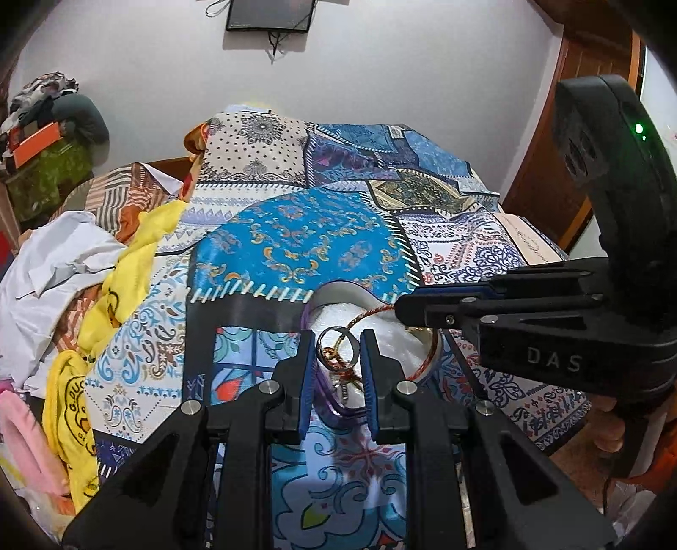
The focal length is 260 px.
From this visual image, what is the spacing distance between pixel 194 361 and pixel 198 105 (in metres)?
1.396

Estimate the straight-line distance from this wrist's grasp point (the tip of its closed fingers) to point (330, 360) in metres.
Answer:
0.033

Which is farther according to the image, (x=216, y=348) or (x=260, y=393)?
(x=216, y=348)

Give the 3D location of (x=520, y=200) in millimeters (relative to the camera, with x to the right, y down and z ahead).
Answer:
(1548, -619, 1769)

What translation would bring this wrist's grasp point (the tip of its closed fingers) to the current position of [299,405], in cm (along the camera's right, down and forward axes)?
(-1.3, 0.7, -5.6)

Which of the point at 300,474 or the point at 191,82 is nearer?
the point at 300,474

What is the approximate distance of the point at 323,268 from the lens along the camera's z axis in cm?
24.9

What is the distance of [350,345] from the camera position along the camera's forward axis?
0.555 feet

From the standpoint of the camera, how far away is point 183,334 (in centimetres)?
18.1

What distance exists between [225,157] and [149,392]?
454 millimetres

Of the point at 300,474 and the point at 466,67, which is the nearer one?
the point at 300,474

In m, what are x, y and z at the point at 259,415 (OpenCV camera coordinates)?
(-0.024, 0.042, 0.066)

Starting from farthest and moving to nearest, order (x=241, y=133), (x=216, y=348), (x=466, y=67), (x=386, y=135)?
(x=466, y=67), (x=386, y=135), (x=241, y=133), (x=216, y=348)

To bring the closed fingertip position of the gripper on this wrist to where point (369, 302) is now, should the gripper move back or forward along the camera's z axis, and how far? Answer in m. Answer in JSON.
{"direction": "forward", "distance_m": 0.067}

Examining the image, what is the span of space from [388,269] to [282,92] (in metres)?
1.303

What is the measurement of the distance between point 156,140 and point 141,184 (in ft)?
2.275

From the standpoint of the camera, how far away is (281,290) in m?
0.210

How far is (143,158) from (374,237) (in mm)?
1519

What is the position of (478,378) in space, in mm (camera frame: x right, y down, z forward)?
(108, 83, 170)

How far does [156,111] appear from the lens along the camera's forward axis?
913 mm

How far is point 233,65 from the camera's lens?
902 millimetres

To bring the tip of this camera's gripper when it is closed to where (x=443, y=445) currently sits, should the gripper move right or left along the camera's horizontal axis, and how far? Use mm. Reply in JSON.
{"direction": "right", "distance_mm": 28}

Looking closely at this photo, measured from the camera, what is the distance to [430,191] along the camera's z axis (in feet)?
1.596

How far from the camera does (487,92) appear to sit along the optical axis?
4.153 ft

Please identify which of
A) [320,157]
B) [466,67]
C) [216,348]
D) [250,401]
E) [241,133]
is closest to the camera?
[250,401]

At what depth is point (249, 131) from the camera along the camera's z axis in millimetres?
470

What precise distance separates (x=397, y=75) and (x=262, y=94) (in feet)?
2.492
